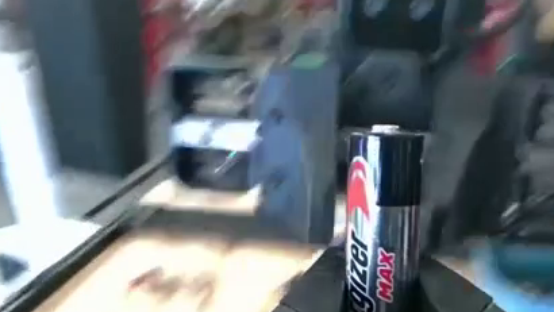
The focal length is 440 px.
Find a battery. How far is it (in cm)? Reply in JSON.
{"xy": [385, 147], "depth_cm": 7.5}
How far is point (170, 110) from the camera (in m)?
0.18
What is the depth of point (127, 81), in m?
3.02
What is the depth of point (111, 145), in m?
2.95
